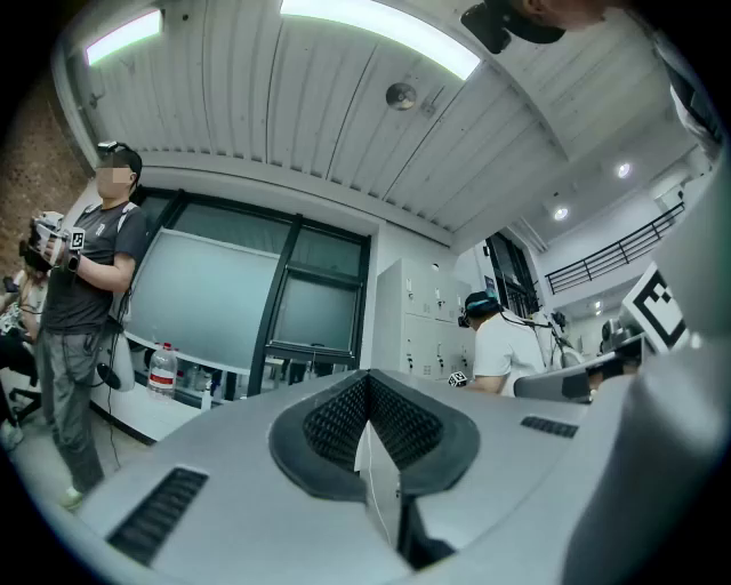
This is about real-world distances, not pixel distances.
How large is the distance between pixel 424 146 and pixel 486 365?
1938 mm

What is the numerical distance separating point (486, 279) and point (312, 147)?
330.9 cm

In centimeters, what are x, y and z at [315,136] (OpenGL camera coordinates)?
(-48.9, 151.7, -133.0)

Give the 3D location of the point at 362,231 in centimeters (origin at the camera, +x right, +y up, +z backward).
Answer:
(-3.8, 77.3, -219.3)

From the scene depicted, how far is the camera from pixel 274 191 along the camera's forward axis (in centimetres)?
160.6

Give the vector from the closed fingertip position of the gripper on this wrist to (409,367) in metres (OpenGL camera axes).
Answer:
(0.273, -0.442, -0.920)

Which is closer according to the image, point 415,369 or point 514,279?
point 415,369

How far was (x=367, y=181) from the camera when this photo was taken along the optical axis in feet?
6.04

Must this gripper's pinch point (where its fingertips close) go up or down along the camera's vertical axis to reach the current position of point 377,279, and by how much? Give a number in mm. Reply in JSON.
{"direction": "up", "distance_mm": 159}

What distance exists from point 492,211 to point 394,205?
1377 mm

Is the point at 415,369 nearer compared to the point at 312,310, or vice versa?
the point at 415,369

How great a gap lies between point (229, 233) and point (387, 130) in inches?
78.92

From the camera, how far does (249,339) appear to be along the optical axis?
135.4cm

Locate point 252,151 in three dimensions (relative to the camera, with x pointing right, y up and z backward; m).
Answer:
(-1.238, 1.532, -1.387)

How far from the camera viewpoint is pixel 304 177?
1709mm

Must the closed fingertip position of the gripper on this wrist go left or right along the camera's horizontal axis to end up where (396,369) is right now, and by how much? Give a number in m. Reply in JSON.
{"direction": "right", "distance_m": 0.190}

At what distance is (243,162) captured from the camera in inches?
56.66

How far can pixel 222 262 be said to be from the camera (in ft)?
4.76

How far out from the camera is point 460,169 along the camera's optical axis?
1560 mm

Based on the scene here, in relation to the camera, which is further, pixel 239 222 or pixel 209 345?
pixel 239 222

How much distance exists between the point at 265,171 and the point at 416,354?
232.2cm

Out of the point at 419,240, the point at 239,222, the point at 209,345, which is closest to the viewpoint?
the point at 209,345

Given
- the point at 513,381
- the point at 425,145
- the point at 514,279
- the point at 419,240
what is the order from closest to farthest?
the point at 513,381, the point at 425,145, the point at 419,240, the point at 514,279

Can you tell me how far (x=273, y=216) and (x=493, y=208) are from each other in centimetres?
287.5

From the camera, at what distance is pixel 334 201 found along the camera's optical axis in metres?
1.86

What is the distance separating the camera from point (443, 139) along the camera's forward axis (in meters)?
1.29

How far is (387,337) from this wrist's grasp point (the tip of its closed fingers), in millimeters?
1158
